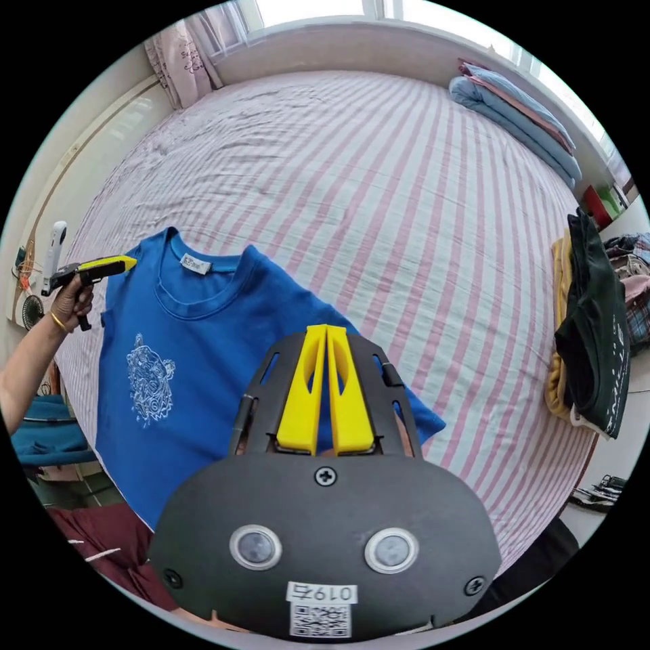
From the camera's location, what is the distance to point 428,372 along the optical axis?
169 millimetres

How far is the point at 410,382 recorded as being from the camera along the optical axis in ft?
0.56

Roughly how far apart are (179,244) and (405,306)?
334 mm

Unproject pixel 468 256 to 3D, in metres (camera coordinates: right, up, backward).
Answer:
(0.169, 0.088, -0.180)

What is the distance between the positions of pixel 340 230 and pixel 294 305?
0.10 m

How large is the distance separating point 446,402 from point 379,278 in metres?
0.14

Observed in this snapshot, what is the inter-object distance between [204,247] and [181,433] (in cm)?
25.2

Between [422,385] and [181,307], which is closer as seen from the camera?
[422,385]

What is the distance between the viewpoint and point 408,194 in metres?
0.20

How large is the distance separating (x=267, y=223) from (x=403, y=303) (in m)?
0.19

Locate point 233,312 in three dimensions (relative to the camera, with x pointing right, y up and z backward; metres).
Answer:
(-0.101, 0.020, -0.191)

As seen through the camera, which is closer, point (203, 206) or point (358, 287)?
point (358, 287)

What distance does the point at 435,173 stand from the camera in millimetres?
201

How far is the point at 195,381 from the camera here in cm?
18.9

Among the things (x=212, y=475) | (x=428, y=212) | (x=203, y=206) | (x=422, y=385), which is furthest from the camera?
(x=203, y=206)

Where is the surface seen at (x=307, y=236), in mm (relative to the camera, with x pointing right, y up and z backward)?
(-22, 108, -202)

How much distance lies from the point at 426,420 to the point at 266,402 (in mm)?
156

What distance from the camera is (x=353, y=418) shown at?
0.07m

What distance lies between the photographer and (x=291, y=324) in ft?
0.60

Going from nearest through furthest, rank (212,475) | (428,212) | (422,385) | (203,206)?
1. (212,475)
2. (422,385)
3. (428,212)
4. (203,206)

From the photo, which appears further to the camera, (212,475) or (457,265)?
(457,265)

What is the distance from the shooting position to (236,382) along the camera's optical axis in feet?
0.60

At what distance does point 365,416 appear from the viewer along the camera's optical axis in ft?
0.22
